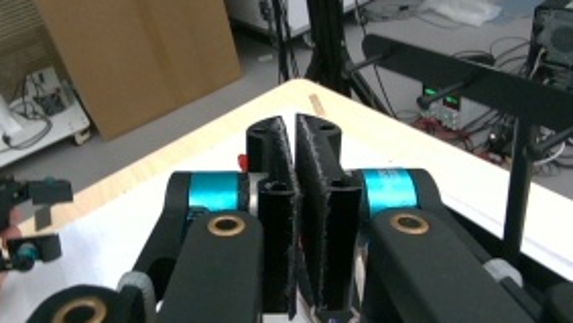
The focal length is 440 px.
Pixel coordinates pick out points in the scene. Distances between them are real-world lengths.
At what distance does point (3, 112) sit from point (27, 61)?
1.440 ft

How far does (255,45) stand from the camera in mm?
2359

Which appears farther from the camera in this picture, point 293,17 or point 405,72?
point 293,17

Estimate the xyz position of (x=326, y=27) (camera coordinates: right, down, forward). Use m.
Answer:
(0.121, -0.420, 1.379)

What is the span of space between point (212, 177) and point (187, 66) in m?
1.913

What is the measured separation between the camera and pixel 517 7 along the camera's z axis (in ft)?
7.192

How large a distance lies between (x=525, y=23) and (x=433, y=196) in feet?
7.561

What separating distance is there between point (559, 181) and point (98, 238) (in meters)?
1.281

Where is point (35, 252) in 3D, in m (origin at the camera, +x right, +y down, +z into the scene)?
(-0.203, 0.074, 0.343)

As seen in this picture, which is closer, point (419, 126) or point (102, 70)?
point (419, 126)

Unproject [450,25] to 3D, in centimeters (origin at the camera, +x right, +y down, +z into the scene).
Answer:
(77.8, -65.6, 216.4)

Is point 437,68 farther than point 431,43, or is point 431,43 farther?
point 431,43

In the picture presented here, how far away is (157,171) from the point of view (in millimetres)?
599

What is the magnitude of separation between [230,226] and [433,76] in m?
0.254

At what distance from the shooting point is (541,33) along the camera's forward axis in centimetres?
142.9

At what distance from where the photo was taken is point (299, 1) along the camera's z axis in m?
2.049

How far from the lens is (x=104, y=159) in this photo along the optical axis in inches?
69.06

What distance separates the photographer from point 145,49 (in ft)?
5.799

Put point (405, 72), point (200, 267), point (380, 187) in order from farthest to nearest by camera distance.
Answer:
1. point (405, 72)
2. point (380, 187)
3. point (200, 267)

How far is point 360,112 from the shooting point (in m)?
0.600

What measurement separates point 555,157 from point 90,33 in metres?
1.640

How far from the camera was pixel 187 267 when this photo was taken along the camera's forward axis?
6.0 centimetres

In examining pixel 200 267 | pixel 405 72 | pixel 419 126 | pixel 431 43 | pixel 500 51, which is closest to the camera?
pixel 200 267
